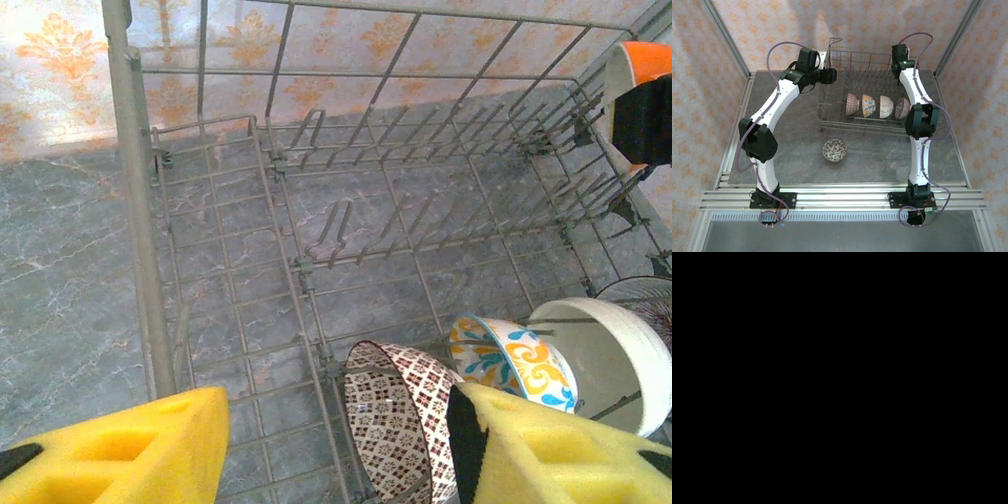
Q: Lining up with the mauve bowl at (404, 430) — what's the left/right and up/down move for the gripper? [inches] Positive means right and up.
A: +2.1, -7.5
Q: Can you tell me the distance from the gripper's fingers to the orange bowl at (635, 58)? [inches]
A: 15.6
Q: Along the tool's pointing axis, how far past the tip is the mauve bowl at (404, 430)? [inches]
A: 6.2
